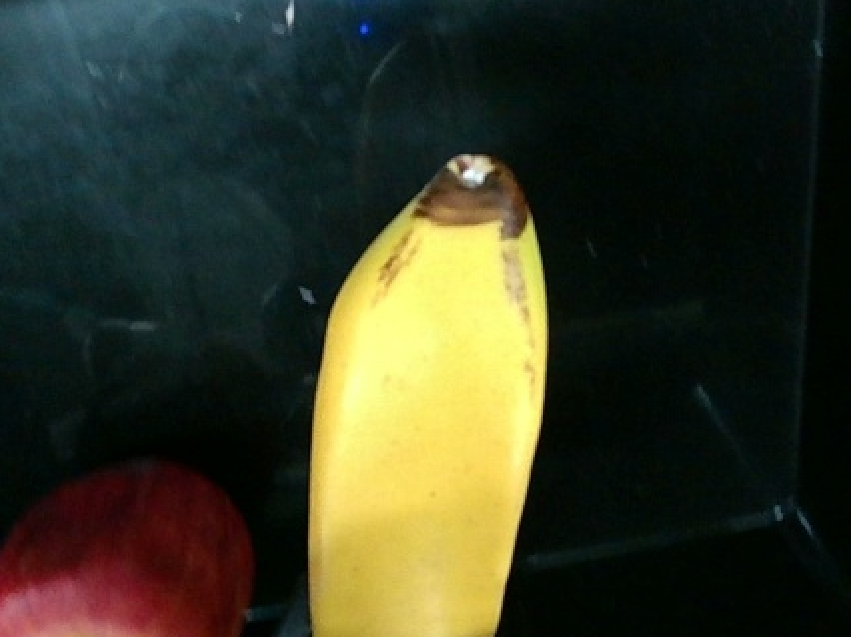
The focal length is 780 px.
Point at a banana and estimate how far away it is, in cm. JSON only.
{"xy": [426, 474], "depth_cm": 11.1}
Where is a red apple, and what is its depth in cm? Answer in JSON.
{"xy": [110, 586], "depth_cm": 19.3}
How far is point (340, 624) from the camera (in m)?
0.12
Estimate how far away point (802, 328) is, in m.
0.25
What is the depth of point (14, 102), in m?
0.19
